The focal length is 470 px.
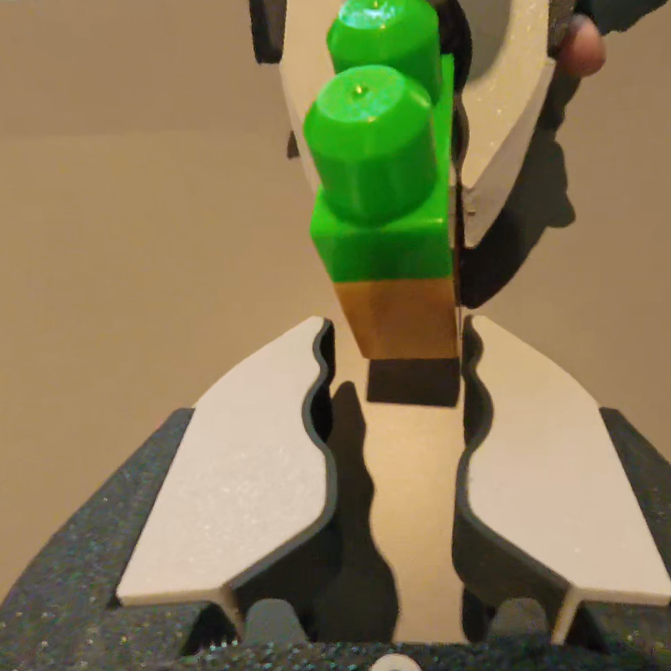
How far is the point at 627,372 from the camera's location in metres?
0.153

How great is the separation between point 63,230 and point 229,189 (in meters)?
0.072

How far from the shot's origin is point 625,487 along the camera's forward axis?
0.068 metres

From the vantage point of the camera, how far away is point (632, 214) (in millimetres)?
180

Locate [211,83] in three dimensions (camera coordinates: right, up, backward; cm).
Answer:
(-5.8, 12.3, -25.5)

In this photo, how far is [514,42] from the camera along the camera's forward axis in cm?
13.2

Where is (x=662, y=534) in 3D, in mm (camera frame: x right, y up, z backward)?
(47, -29, -60)

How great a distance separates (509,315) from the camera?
0.561ft

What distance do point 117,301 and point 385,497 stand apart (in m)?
0.132

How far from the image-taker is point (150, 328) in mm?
195

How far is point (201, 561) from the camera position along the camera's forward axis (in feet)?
0.217

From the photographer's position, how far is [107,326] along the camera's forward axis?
0.199m

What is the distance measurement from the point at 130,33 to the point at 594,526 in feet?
1.054

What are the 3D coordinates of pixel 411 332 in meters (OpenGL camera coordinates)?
(0.023, 0.000, -0.135)

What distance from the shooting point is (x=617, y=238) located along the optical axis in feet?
0.581
